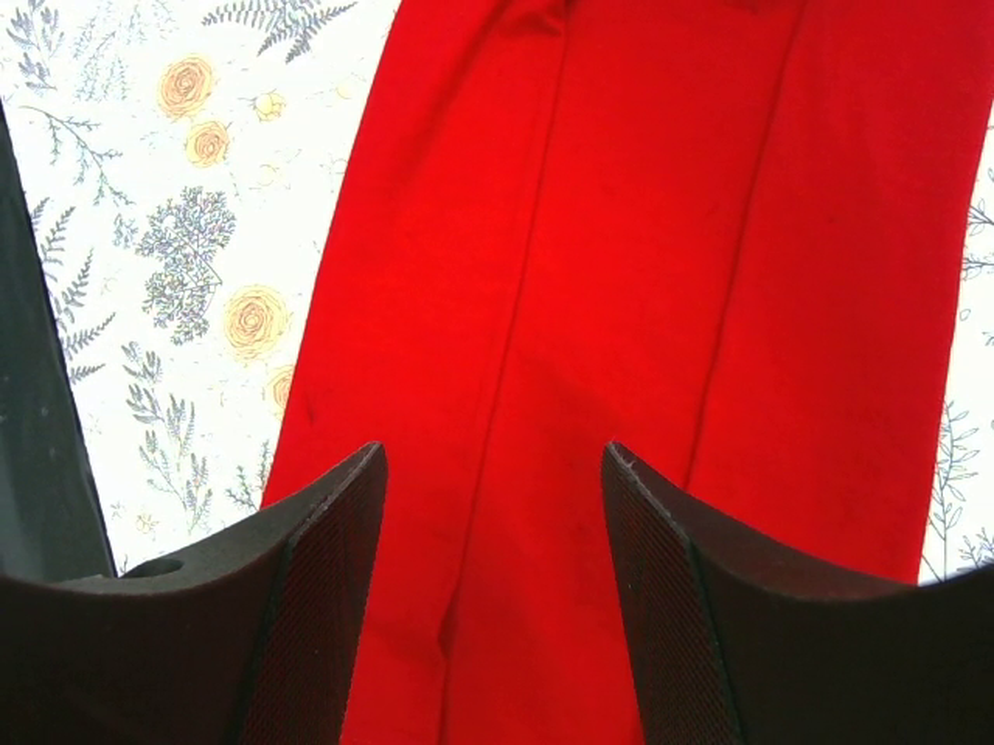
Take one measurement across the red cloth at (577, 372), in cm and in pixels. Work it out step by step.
Physical size ≈ 26.7 cm
Endpoints: (297, 372), (945, 372)
Size in pixels = 945 - 297 = 648 px
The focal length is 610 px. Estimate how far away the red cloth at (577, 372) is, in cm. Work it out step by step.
Distance = focal length * physical size / size in pixels = 610 * 26.7 / 648 = 25.1 cm
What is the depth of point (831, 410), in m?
0.231
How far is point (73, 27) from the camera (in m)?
0.357
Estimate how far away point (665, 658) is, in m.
0.093
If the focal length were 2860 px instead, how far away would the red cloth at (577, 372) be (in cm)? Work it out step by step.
Distance = focal length * physical size / size in pixels = 2860 * 26.7 / 648 = 117.8 cm
